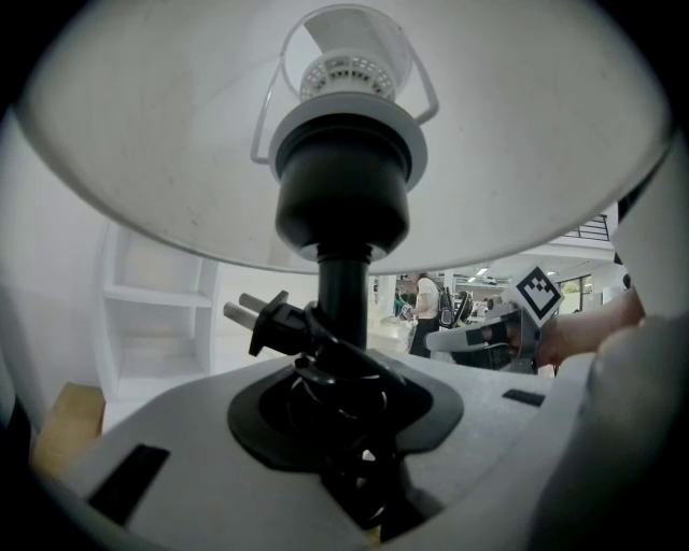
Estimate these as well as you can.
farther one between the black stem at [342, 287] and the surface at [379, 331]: the surface at [379, 331]
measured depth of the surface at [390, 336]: 51.9 inches
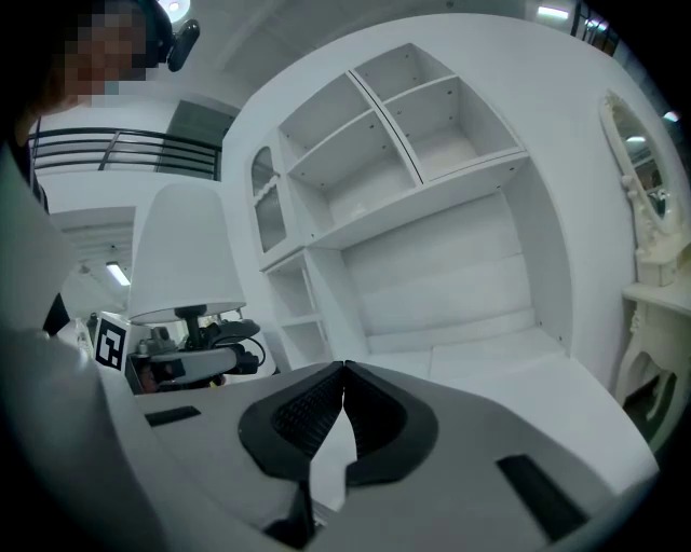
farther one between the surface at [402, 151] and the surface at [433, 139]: the surface at [433, 139]
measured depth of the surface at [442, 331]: 21.7 inches
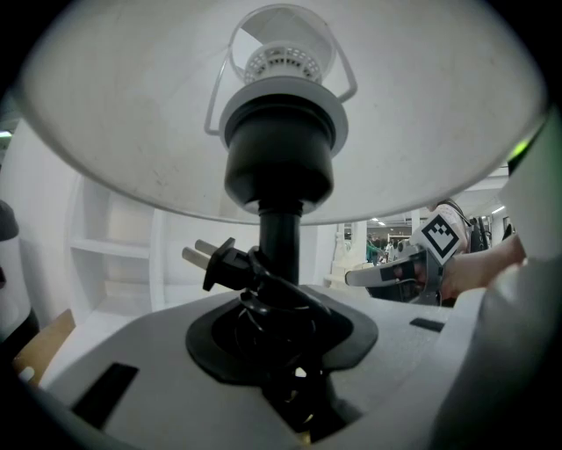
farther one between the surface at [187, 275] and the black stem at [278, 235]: the surface at [187, 275]
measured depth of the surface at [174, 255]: 18.7 inches
